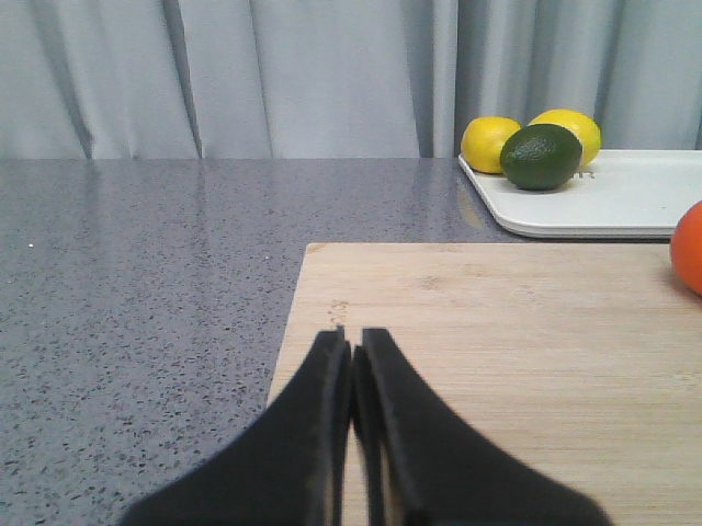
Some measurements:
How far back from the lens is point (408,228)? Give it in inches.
17.9 inches, roughly.
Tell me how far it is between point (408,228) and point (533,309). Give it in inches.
~6.9 inches
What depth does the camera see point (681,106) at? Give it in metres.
0.678 metres from the camera.
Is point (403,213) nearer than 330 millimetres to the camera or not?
no
